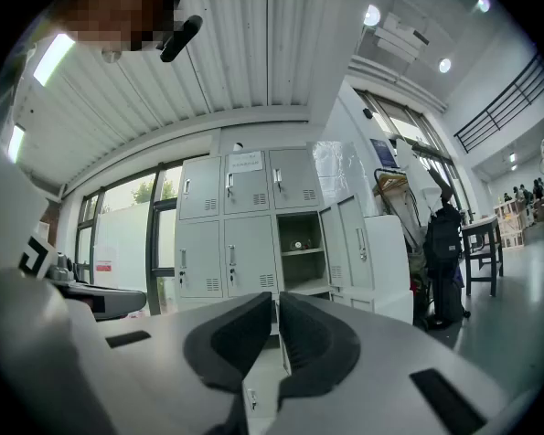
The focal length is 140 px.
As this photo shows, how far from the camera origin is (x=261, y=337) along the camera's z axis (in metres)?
0.086

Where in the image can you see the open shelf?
(301, 255)

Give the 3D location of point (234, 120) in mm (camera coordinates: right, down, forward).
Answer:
(-457, -1183, 1466)

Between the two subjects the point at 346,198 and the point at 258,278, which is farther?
the point at 258,278

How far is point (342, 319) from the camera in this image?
0.058 m

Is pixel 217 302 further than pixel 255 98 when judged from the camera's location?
No

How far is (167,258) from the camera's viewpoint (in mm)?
1413

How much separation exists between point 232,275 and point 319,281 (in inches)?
20.68

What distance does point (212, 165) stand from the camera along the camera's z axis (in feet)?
2.814

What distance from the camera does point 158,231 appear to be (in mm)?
1492

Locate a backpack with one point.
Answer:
(442,249)

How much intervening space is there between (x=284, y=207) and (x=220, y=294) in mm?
589

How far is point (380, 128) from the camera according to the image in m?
1.653

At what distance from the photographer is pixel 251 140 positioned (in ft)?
4.910

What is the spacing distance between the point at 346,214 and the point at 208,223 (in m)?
0.734

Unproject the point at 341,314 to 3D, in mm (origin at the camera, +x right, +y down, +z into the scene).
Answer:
(40, 56, 64)

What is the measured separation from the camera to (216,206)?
77.9 cm

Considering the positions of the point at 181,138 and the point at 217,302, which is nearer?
the point at 217,302

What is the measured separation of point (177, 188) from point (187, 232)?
129.5 cm
